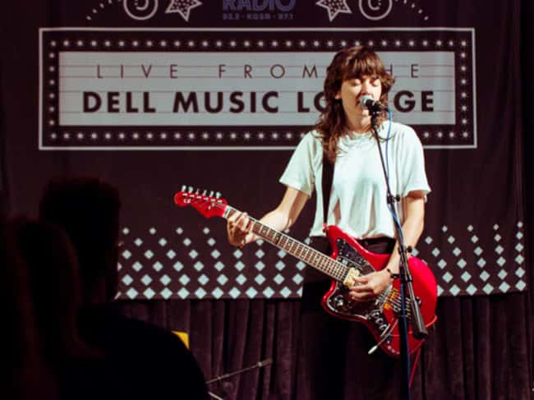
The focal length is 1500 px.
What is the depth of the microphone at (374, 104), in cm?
564.7
